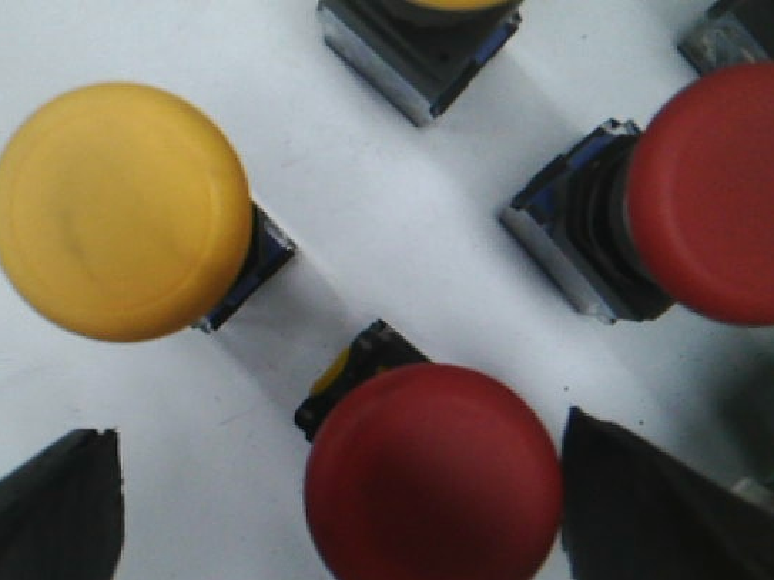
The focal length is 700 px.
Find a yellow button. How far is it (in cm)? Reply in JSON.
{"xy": [120, 205], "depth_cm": 10.0}
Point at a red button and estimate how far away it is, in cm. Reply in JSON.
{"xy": [434, 485], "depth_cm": 10.1}
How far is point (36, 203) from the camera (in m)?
0.10
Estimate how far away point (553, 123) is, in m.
0.17
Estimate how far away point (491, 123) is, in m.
0.17
